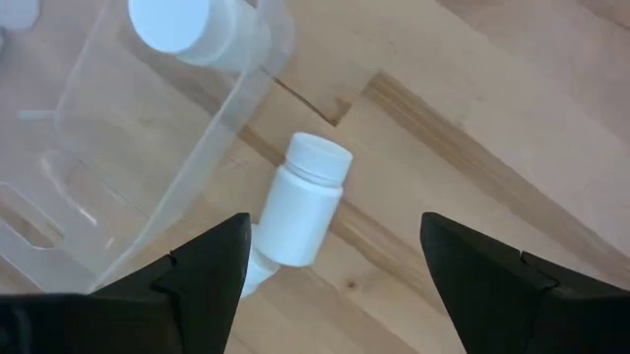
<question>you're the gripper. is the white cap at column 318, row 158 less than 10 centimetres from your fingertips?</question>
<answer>Yes.</answer>
